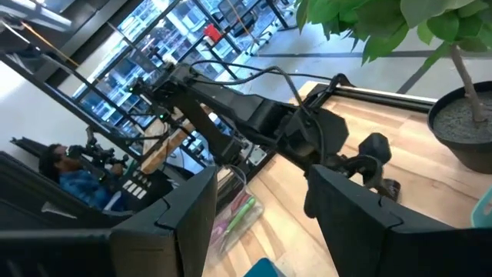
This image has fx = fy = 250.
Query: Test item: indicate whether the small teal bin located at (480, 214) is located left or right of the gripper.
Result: right
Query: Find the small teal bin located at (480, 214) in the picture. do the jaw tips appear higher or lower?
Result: higher
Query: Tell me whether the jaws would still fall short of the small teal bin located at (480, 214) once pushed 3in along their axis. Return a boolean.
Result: true
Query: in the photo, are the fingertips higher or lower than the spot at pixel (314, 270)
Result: higher
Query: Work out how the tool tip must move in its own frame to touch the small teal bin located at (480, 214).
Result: 11.3in right, 5.7in down, 6.4in forward
